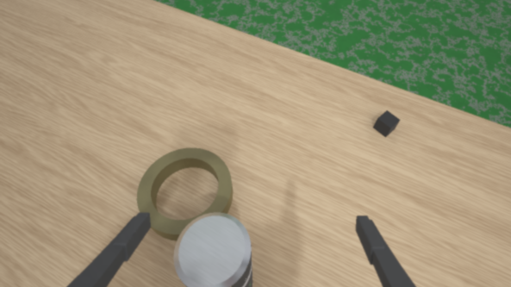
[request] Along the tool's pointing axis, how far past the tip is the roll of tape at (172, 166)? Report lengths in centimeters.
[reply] 21.5 centimeters
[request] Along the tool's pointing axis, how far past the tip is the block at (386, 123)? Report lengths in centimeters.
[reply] 27.3 centimeters
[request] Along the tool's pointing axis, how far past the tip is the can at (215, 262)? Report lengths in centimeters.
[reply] 3.8 centimeters
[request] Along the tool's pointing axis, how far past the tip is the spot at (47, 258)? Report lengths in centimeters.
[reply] 14.1 centimeters
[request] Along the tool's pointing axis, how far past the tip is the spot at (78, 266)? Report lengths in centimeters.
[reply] 13.6 centimeters
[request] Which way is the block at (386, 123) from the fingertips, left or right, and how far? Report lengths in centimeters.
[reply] right 16.5 centimeters
